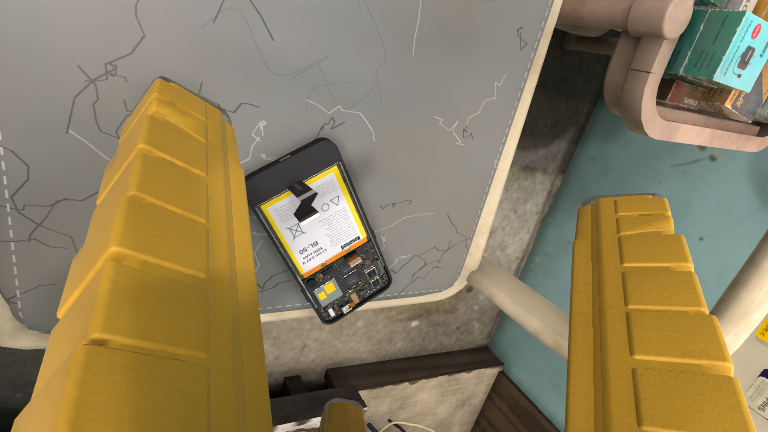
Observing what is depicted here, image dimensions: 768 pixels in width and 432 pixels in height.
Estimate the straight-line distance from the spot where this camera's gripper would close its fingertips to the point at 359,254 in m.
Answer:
0.240

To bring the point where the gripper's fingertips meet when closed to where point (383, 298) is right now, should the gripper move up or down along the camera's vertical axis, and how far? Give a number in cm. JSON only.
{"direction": "down", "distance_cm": 6.6}

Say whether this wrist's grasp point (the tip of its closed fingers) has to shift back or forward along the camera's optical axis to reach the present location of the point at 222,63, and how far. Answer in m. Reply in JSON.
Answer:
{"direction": "forward", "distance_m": 0.127}

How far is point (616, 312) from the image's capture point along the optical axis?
8.2 cm

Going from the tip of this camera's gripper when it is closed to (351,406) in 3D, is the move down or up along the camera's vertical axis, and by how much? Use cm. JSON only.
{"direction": "down", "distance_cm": 5.4}

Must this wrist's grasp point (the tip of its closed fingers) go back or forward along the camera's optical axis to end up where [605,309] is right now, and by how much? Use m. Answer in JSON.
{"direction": "back", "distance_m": 0.051}

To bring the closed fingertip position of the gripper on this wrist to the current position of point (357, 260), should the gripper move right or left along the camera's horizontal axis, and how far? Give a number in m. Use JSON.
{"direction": "left", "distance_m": 0.023}

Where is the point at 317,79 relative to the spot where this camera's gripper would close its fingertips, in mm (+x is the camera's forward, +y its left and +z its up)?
(159, 46, 110)

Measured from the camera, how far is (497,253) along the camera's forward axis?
1157 millimetres

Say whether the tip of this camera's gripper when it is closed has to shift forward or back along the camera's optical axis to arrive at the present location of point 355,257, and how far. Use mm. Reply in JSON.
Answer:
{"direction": "forward", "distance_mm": 229}

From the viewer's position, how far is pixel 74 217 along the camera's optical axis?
26.1cm

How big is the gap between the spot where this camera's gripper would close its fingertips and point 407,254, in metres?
0.273

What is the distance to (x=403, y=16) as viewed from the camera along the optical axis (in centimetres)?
30.2

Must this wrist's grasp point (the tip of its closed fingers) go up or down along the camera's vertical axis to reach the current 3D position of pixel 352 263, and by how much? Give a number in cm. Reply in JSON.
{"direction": "down", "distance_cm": 2.4}

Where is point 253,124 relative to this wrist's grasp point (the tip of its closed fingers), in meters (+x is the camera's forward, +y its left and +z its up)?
(0.152, 0.088, 0.078)

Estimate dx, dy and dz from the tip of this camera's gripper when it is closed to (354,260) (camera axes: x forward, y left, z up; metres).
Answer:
(0.226, 0.025, -0.022)

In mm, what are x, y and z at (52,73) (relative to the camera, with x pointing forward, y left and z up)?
(227, 177, 76)
